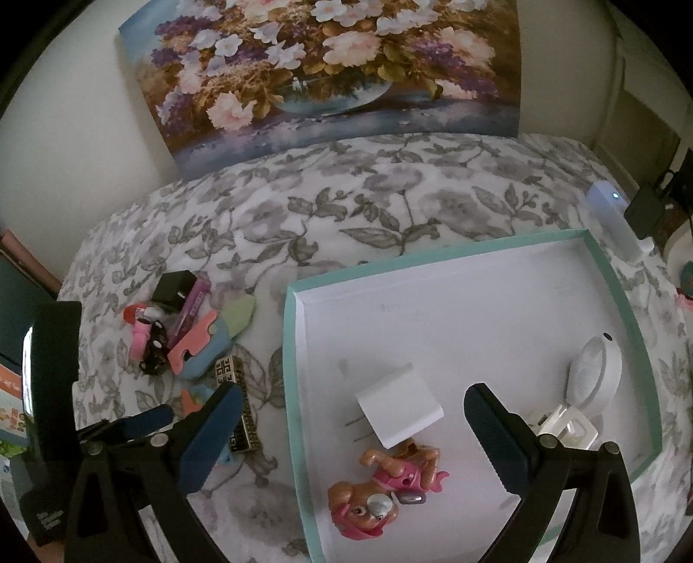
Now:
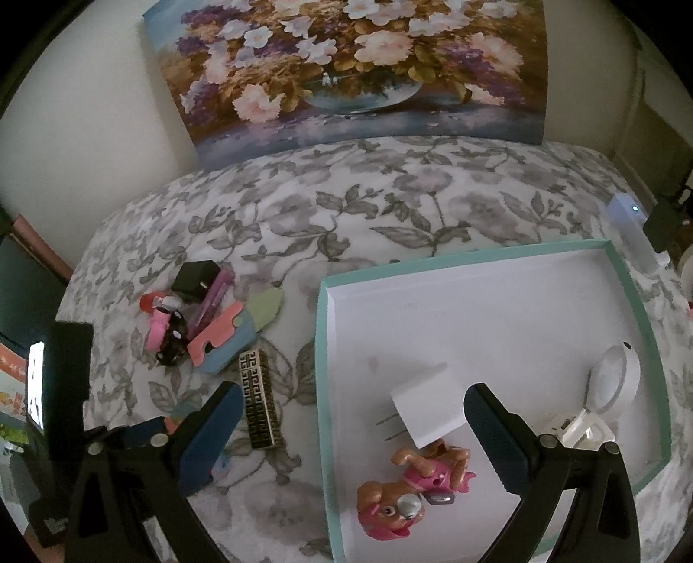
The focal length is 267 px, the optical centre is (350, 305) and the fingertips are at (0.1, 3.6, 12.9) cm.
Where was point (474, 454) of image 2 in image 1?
[444, 453]
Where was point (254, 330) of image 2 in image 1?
[228, 337]
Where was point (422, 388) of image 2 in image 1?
[390, 389]
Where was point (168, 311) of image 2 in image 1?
[149, 321]
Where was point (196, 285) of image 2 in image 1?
[174, 295]
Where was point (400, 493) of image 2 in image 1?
[370, 493]
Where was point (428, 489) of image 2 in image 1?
[398, 489]
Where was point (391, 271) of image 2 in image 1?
[360, 272]
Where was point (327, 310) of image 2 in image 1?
[296, 315]
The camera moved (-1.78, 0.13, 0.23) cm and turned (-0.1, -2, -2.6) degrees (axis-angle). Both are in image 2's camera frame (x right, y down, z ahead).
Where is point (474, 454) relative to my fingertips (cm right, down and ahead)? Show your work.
Same point in image 1: (444, 453)
Lens distortion: too large to triangulate
Depth by eye: about 14.6 cm
Right of the camera: about 8.4 cm
Down from the camera: about 10.1 cm
From the fingertips = (right, down, depth) - fingertips = (8.4, 10.1, 14.6) - (0.1, 3.6, 12.9) = (8.3, 6.5, 1.7) cm
Would the fingertips close on that exact spot? no
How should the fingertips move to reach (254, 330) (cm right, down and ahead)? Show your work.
Same point in image 1: (228, 337)
Lens distortion: too large to triangulate
Depth by eye: about 21.4 cm
Right of the camera: about -8.1 cm
Down from the camera: about 2.1 cm
From the fingertips = (right, down, depth) - fingertips = (-8.1, 2.1, 21.4) - (0.1, 3.6, 12.9) = (-8.2, -1.5, 8.5) cm
Would the fingertips close on that exact spot? no
